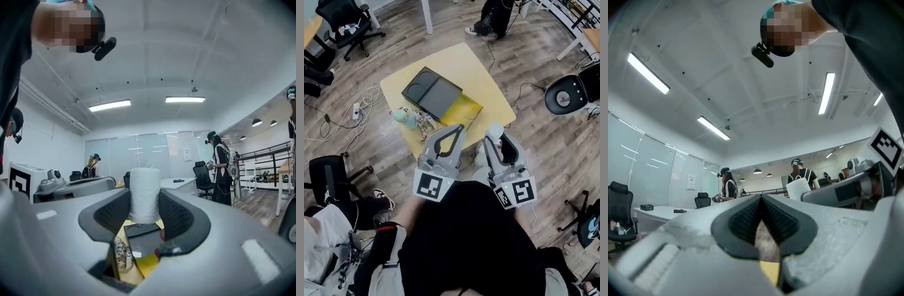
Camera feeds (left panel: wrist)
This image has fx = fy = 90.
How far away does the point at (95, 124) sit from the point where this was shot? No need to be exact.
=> 317 centimetres
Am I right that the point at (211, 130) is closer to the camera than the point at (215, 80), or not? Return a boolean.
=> false
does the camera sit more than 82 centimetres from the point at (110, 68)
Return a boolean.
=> true
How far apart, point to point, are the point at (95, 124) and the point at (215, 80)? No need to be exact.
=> 479 centimetres
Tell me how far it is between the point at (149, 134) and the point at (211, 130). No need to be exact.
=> 251 centimetres
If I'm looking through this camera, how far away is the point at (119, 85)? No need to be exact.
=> 225 centimetres
